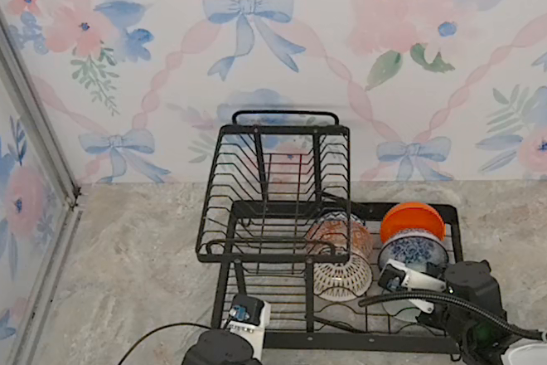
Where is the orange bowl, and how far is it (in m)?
(407, 216), 1.073 m
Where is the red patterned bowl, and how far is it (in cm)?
(338, 232), 82.1 cm
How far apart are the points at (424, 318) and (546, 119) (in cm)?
48.9
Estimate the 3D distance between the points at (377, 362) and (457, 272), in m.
0.264
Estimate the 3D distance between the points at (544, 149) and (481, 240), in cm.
22.7
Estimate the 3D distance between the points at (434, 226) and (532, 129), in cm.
28.8
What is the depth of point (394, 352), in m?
0.990
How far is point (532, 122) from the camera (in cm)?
115.6
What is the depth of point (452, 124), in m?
1.157
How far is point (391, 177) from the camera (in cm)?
125.2
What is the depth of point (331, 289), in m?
1.058
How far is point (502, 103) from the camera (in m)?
1.124
